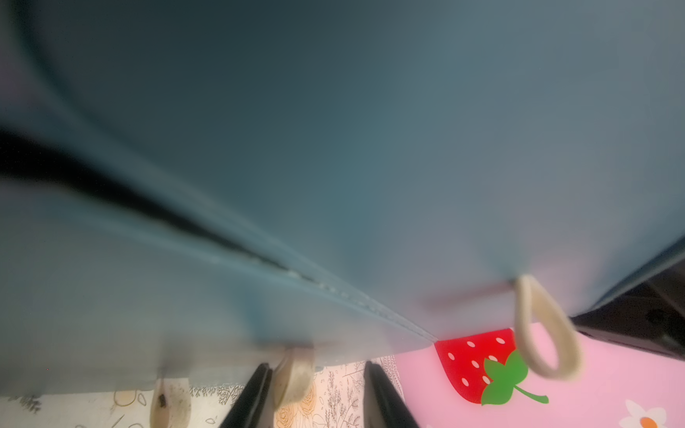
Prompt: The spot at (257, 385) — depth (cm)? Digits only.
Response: 7.5

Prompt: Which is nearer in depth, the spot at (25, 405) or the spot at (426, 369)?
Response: spot at (25, 405)

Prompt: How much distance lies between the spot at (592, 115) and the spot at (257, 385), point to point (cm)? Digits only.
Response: 9.2

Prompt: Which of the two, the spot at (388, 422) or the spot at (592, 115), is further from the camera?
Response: spot at (388, 422)

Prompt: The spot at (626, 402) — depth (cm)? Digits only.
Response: 45.9

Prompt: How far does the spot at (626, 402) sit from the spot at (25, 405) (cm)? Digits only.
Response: 73.3

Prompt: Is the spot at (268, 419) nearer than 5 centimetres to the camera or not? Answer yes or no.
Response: No.

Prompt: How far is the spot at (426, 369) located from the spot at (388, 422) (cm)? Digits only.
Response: 62.0

